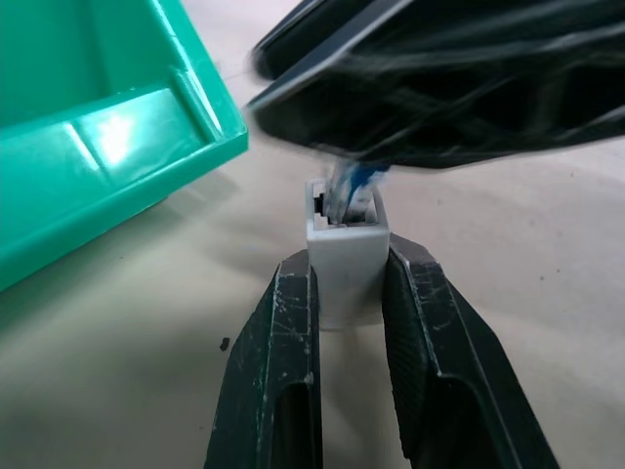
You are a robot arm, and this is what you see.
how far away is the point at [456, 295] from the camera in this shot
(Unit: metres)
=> About 0.070 metres
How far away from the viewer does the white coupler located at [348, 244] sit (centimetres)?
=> About 8.1 centimetres
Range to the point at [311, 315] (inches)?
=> About 2.6 inches
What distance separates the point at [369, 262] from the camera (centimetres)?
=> About 8.3 centimetres
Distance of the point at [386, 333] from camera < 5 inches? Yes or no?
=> Yes
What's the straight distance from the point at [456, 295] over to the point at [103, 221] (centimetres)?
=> About 8.5 centimetres
